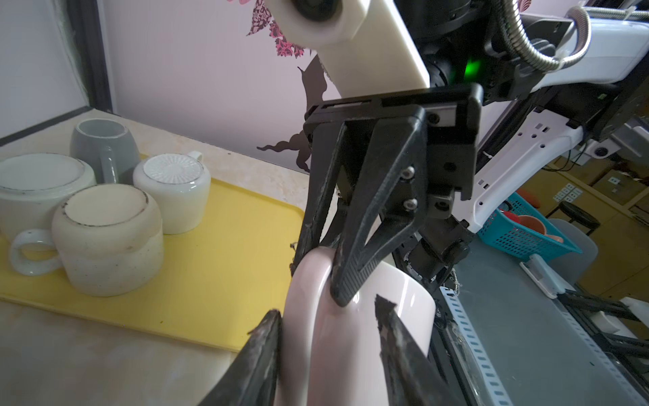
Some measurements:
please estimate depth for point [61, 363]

I'd estimate 21.3 centimeters.

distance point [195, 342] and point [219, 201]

Looks like 23.2 centimeters.

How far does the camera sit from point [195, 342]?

Depth: 25.8 centimeters.

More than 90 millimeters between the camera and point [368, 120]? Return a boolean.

True

